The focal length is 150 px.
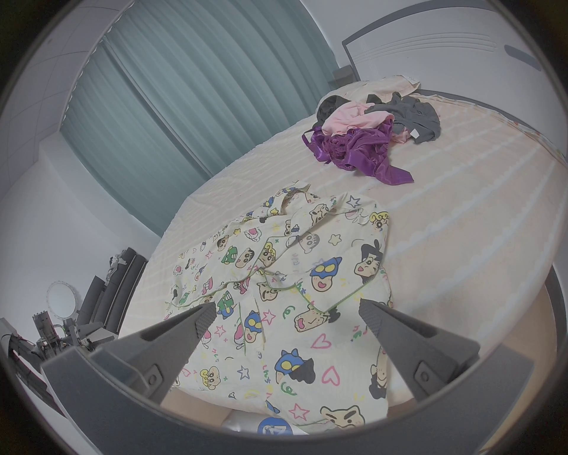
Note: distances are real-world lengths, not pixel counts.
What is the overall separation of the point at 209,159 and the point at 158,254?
3.734ft

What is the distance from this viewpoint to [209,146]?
1394mm

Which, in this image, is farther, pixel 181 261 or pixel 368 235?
pixel 181 261

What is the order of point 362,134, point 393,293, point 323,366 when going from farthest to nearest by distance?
point 362,134 > point 393,293 > point 323,366

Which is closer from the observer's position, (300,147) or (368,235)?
(368,235)

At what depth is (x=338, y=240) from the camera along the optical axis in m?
0.251

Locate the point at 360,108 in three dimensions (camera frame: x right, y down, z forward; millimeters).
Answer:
(268, -410, 413)

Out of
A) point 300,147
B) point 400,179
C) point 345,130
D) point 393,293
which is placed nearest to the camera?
point 393,293

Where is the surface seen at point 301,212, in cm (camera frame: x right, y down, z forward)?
(3.8, -3.1, 31.0)

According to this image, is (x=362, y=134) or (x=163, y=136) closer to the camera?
(x=362, y=134)

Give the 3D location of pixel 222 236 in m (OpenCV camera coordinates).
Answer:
(-0.179, 0.026, 0.432)

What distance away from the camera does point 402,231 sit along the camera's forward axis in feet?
0.640

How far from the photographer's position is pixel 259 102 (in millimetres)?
1177

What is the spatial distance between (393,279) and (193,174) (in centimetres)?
196.7

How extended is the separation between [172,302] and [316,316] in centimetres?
40.7

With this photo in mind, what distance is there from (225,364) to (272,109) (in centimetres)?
169.9

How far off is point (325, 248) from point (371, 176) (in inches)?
7.70

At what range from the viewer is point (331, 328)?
0.155 meters

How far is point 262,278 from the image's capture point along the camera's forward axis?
10.44 inches

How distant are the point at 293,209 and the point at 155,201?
228.3cm

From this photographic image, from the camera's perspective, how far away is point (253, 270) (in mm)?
285

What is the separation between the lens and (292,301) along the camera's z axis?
205 millimetres

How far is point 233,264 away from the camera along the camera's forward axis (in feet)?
1.066
